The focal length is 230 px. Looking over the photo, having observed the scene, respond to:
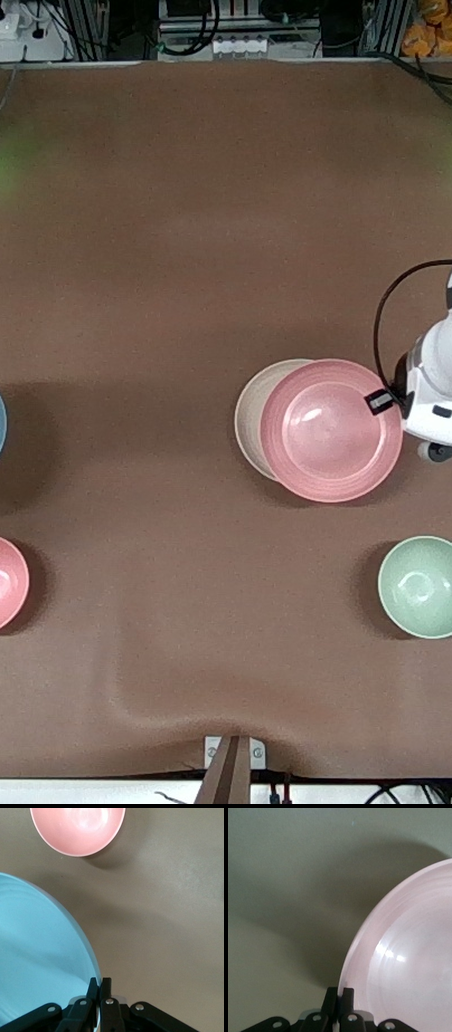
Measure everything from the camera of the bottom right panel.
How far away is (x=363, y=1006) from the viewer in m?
0.174

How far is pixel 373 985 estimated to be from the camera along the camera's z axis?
179 mm

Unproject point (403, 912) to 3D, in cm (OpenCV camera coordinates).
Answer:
(4.9, -0.6, 17.0)

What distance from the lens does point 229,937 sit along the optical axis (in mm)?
254

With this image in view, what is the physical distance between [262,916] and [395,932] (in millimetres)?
144

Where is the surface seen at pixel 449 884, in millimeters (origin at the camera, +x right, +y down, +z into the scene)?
(82, -26, 162)

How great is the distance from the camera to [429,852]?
0.213 metres

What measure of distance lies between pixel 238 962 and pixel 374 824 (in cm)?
21.0

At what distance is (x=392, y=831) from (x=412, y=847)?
2.4cm

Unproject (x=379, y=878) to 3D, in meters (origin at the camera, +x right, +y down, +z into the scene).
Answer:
(0.039, -0.042, 0.225)

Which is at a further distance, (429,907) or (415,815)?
(415,815)

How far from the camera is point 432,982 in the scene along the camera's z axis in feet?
0.636

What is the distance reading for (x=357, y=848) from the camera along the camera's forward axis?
0.710ft

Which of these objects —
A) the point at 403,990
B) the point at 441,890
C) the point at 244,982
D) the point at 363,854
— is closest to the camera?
the point at 441,890

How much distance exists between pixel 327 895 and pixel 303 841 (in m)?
0.056

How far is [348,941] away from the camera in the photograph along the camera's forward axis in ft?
0.817

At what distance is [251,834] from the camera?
0.711ft

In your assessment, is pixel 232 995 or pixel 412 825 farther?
pixel 232 995

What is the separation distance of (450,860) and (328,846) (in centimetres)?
11.4

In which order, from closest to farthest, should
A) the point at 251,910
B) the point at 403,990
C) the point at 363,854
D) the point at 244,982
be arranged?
the point at 403,990, the point at 363,854, the point at 251,910, the point at 244,982

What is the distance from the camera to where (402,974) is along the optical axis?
0.616 ft

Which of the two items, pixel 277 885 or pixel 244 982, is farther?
pixel 244 982
